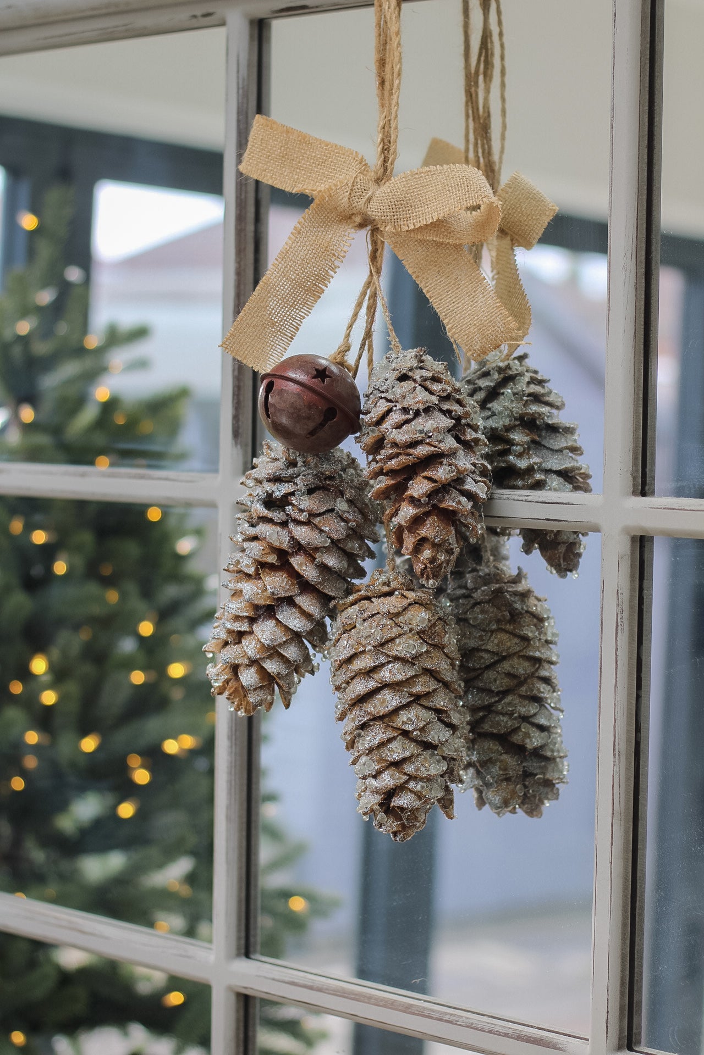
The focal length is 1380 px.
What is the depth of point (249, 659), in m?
0.622
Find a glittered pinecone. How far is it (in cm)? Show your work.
Position in the image: (288, 571)
Opposite edges: (242, 712), (330, 450)
Apparent span = √((330 - 242)² + (712 - 450)²) = 276 px
Actual span ≈ 12.6 cm
Distance = focal length × actual span / apparent span = 1380 × 12.6 / 276 = 63.0 cm
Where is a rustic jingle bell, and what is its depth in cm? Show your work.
Position in the image: (309, 403)
Opposite edges: (262, 383), (358, 424)
Apparent span = √((358 - 262)² + (424 - 383)²) = 104 px
Actual span ≈ 4.7 cm
Distance = focal length × actual span / apparent span = 1380 × 4.7 / 104 = 62.4 cm
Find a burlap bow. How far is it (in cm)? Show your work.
Position in the image: (400, 222)
Opposite edges: (242, 171), (469, 253)
Apparent span = √((469 - 242)² + (253 - 171)²) = 241 px
Actual span ≈ 11.4 cm
Distance = focal length × actual span / apparent span = 1380 × 11.4 / 241 = 65.3 cm
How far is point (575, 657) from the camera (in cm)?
70.8
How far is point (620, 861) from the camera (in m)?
0.661
